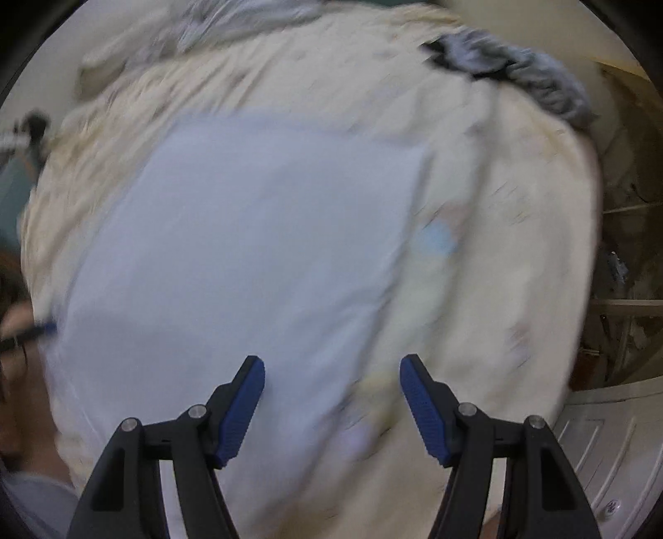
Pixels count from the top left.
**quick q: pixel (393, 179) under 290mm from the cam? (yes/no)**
Yes.

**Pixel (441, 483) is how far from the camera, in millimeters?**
114mm.

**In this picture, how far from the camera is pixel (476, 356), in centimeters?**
14.2cm.

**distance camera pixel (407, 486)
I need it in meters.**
0.116m.

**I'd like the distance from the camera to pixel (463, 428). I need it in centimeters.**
6.5cm.

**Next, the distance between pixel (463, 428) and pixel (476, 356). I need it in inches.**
3.6in.

